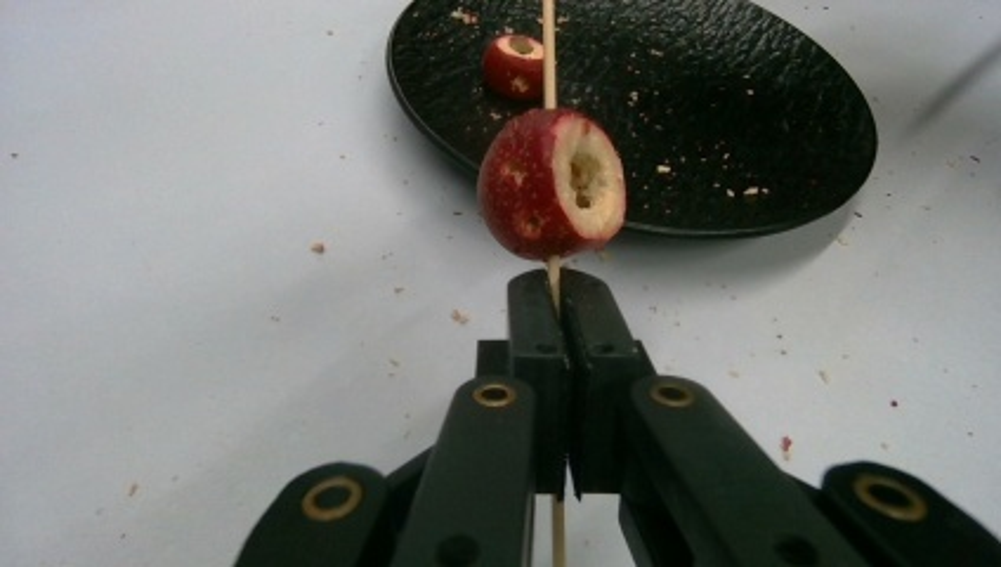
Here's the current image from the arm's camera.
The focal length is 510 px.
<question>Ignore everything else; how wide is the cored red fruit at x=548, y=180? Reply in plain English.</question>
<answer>The cored red fruit at x=548, y=180 is approximately 2.5 centimeters in width.</answer>
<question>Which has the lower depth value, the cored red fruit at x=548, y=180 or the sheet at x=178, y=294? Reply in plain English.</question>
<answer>Comparing how far the cored red fruit at x=548, y=180 and the sheet at x=178, y=294 are from the camera, the nearer is the cored red fruit.</answer>
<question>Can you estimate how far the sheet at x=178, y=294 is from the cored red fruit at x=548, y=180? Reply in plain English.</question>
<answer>The direct distance between the cored red fruit at x=548, y=180 and the sheet at x=178, y=294 works out to 13.5 centimeters.</answer>
